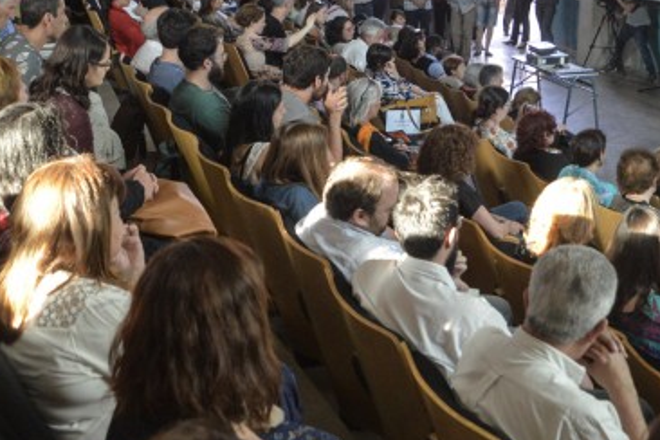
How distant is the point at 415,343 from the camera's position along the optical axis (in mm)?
3125

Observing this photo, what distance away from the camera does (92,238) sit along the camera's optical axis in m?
2.35

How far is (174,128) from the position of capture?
16.1 ft

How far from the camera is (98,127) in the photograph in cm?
440

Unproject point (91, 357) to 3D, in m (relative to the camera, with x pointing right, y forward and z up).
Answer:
(-0.50, 2.32, -0.28)

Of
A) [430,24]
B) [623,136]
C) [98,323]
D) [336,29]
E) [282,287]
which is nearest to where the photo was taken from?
[98,323]

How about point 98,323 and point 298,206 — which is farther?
point 298,206

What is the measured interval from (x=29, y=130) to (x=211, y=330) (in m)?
1.18

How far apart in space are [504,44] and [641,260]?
11801 millimetres

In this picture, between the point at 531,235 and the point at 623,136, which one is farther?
the point at 623,136

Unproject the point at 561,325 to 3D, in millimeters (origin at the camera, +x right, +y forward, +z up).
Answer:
(518, 2596, -234)

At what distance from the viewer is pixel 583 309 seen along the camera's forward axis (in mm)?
2579

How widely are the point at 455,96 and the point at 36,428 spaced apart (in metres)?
5.63

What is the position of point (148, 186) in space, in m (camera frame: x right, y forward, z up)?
(-0.62, 3.81, 0.11)

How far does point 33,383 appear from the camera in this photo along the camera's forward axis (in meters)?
2.33

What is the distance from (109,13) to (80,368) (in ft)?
17.9

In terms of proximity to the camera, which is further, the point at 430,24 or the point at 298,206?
the point at 430,24

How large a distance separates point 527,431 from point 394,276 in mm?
716

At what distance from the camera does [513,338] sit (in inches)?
107

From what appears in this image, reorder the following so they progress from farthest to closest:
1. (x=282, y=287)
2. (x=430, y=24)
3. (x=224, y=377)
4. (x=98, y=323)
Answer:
(x=430, y=24) > (x=282, y=287) > (x=98, y=323) > (x=224, y=377)

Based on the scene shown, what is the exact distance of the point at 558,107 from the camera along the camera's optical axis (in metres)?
11.5

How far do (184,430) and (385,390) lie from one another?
165 centimetres

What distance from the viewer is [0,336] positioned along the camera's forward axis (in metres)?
2.41
